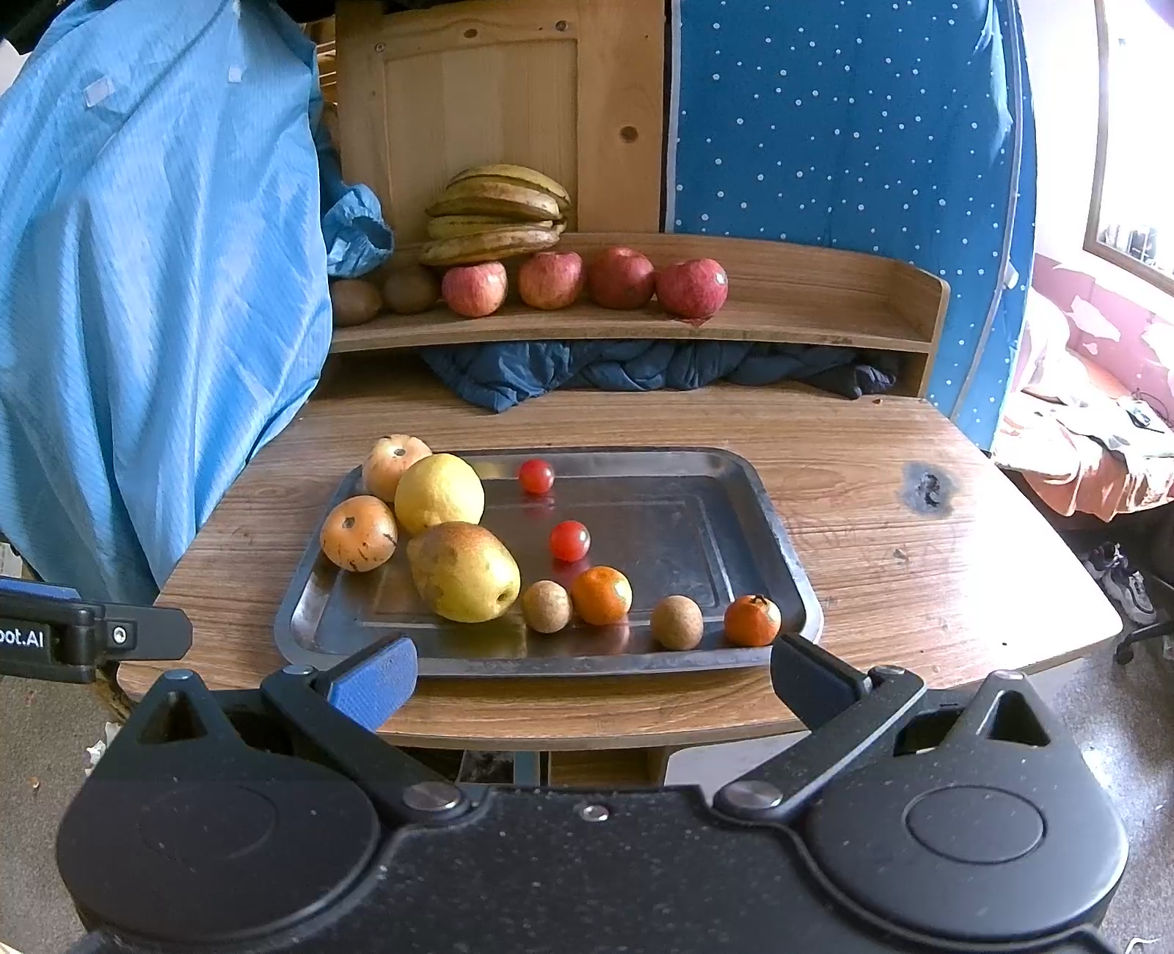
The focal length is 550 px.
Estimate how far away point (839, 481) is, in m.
0.419
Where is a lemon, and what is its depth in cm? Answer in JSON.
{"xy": [438, 488], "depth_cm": 33.8}
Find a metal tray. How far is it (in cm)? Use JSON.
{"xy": [687, 521], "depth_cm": 38.6}
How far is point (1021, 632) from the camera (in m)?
0.289
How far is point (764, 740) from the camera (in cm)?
26.4
